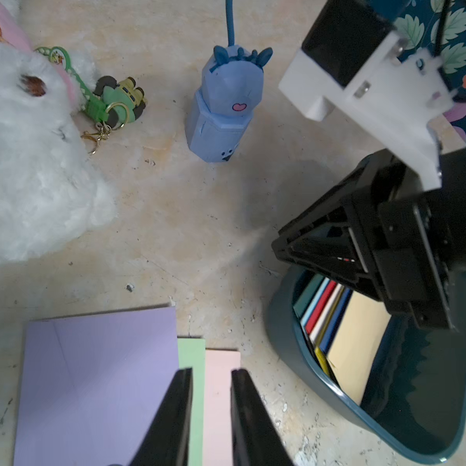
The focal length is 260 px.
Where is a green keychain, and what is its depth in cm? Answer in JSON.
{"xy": [112, 98], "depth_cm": 26.2}
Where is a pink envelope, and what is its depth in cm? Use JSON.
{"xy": [219, 386], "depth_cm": 21.8}
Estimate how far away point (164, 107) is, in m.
0.31
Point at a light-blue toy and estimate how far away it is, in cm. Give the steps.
Position in the image: (224, 105)
Edge pixels: (201, 75), (262, 95)
Span in pixels = √((262 - 201)² + (95 - 75)²) = 64 px
True span ≈ 5.7 cm
Distance = focal length · true span / span in pixels = 260 · 5.7 / 64 = 23.2 cm
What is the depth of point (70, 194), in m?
0.17
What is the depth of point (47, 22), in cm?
30.5
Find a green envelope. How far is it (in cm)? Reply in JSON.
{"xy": [188, 357], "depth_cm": 21.9}
